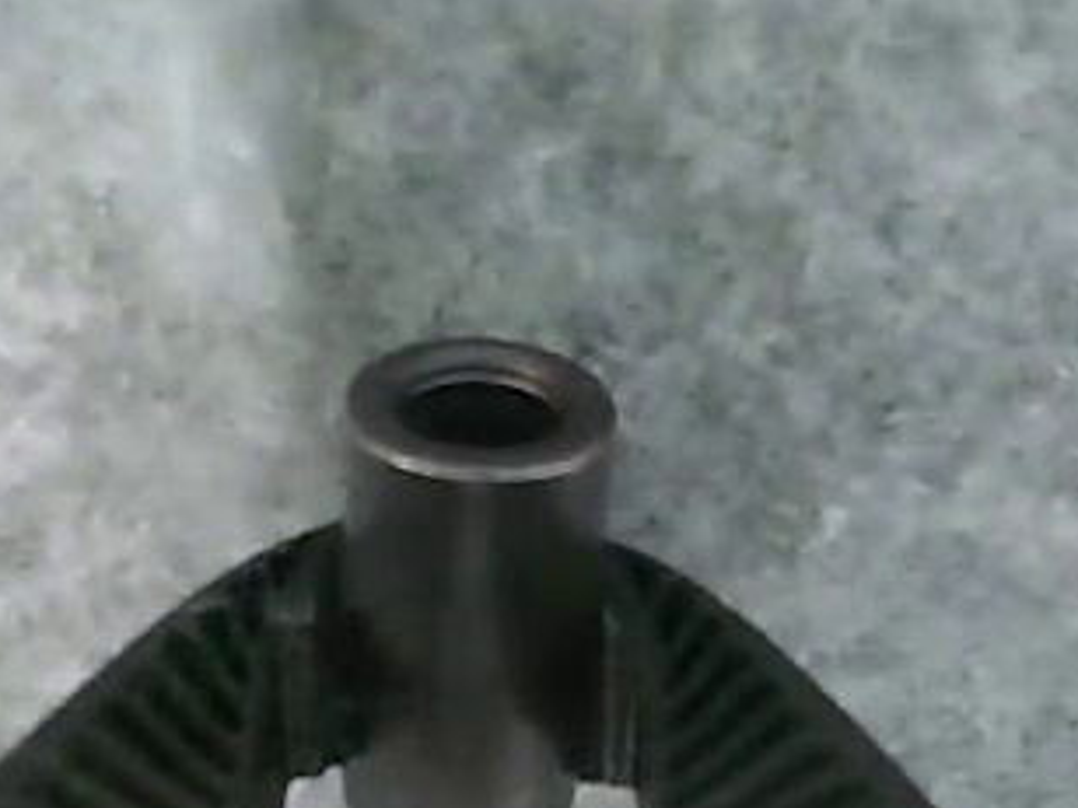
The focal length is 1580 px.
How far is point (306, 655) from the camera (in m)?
0.111
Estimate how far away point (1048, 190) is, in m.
0.123
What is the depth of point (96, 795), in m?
0.096
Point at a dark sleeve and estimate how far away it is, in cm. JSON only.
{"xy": [477, 540], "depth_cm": 10.6}
